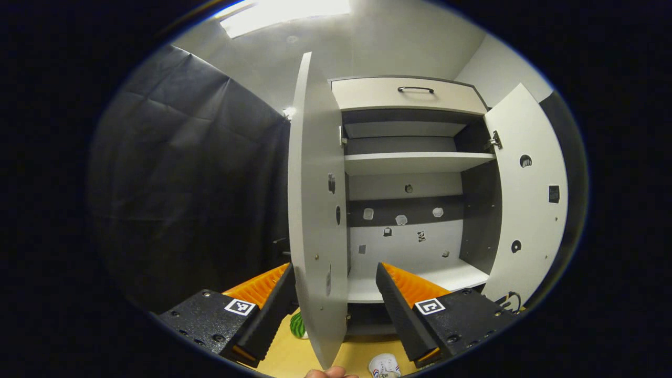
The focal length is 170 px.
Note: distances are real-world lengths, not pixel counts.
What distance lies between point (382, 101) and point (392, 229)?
512mm

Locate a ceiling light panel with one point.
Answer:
(286, 14)

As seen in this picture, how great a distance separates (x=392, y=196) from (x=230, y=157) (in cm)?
70.4

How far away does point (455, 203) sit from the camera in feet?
1.857

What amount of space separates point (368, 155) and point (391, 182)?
9.61 inches

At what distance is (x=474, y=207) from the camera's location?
46.4 centimetres

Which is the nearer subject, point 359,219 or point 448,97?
point 448,97

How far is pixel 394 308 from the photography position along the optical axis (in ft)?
0.261

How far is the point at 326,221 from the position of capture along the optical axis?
0.240 meters

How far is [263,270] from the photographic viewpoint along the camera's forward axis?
0.742 metres

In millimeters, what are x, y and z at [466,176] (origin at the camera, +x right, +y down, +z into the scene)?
(520, -60, 518)

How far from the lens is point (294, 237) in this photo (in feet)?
0.507

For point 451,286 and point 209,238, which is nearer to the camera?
point 451,286

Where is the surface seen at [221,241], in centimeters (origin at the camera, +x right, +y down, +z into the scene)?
(-46.7, 24.1, 54.4)

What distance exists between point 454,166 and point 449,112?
0.693ft

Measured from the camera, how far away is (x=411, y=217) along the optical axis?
0.597m

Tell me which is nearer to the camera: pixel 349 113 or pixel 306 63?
pixel 306 63

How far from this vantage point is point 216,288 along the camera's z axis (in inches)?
17.42
